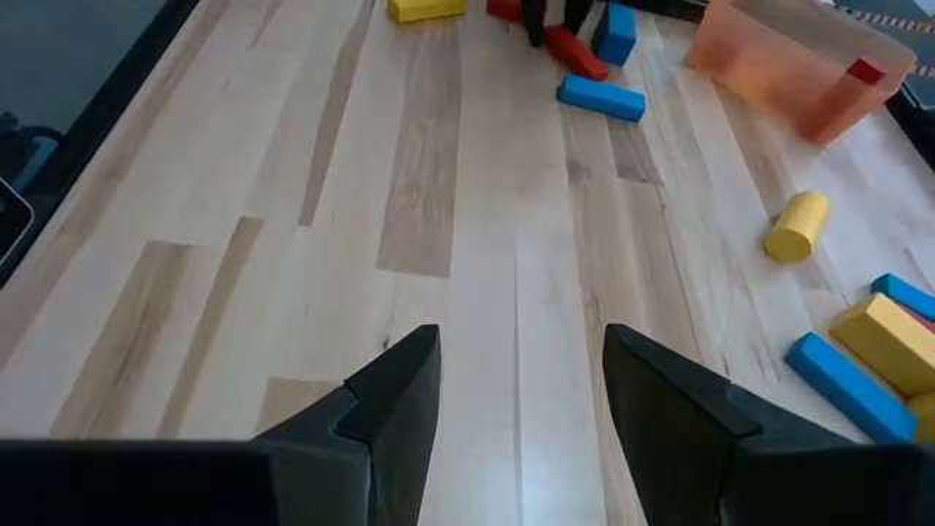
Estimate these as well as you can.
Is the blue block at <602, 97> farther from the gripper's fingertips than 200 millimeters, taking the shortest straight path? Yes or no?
yes
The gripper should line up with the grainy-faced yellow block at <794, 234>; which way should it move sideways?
right
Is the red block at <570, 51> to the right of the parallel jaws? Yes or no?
yes
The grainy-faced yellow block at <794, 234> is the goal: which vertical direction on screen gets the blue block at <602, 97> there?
down
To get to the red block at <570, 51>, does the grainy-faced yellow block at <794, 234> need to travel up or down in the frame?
up
